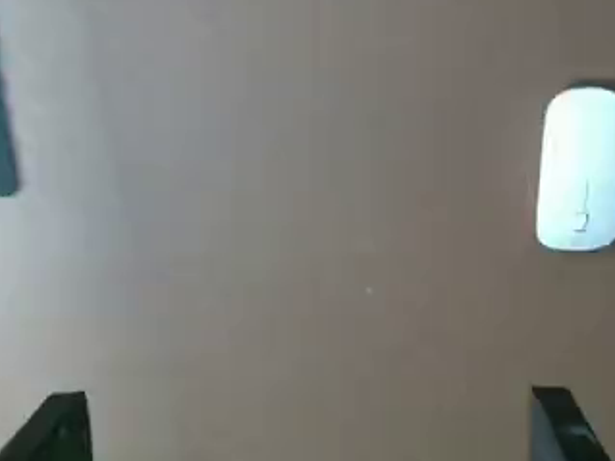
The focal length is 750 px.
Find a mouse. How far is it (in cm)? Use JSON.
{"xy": [587, 166], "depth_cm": 48.9}
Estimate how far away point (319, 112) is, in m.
0.50
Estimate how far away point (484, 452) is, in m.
0.57
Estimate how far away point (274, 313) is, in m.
0.54
